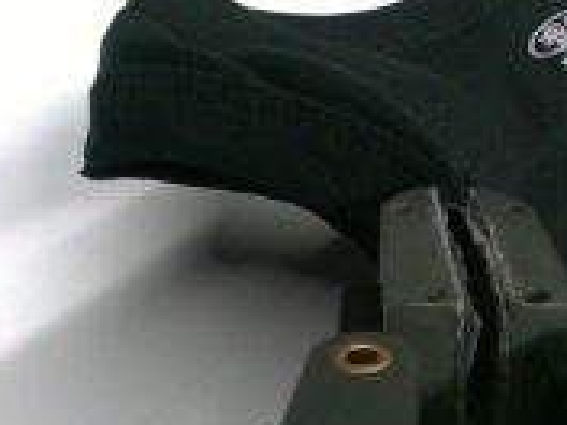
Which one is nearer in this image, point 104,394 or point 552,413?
point 552,413

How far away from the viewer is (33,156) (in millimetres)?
196

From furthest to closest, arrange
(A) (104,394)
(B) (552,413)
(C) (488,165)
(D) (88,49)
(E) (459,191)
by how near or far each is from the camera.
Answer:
1. (D) (88,49)
2. (A) (104,394)
3. (C) (488,165)
4. (E) (459,191)
5. (B) (552,413)

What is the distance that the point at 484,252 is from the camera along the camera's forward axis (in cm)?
8.8

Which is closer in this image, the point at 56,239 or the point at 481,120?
the point at 481,120

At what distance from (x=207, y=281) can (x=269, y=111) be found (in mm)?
84

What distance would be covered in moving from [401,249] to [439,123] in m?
0.05

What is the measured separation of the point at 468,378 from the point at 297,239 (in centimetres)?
11.4

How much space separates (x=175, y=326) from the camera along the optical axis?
0.583 feet

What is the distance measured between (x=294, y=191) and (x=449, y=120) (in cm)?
4.0

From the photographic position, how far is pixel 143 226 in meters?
0.19

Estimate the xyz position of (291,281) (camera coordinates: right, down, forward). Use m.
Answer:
(0.003, 0.018, 0.189)

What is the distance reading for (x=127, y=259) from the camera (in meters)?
0.18

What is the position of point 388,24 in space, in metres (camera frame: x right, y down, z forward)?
(0.027, -0.048, 0.175)

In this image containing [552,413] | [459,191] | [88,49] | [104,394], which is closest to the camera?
[552,413]

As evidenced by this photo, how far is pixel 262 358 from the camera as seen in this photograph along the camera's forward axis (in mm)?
177

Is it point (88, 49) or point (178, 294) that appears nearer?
point (178, 294)

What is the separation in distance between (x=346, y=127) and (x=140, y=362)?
0.09m

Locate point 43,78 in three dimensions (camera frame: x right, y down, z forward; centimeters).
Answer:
(-6.6, -3.8, 20.9)

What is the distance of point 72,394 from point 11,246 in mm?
41

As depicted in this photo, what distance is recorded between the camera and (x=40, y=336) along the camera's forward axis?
0.563ft

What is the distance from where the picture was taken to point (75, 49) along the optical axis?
0.22m

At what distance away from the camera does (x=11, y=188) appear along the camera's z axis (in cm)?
19.0
